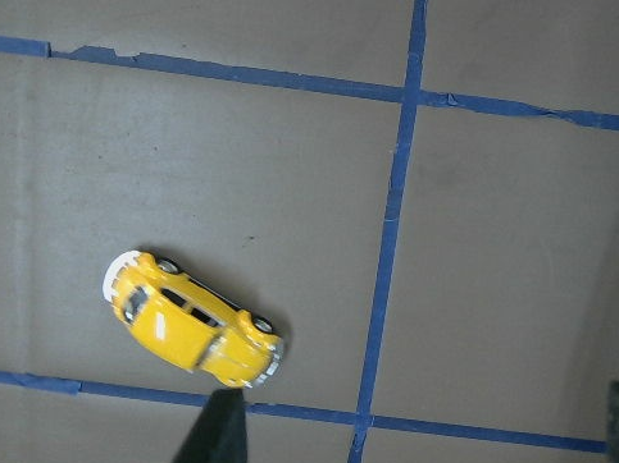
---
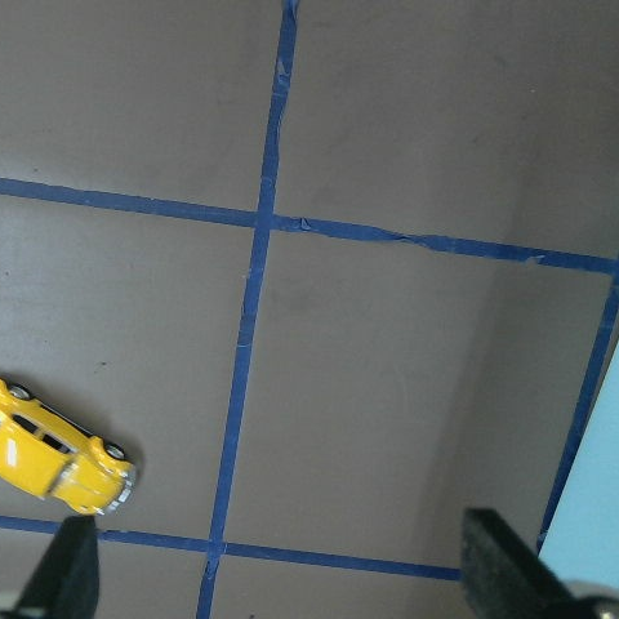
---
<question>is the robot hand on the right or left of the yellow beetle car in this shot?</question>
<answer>right</answer>
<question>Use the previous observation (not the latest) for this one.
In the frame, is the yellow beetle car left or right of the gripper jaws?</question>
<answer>left</answer>
